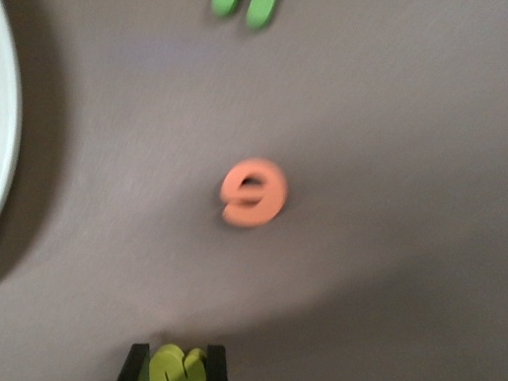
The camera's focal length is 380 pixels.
Ignore everything else; how wide is the orange letter? I need it in inches. Round it. Return JSON. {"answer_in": 1}
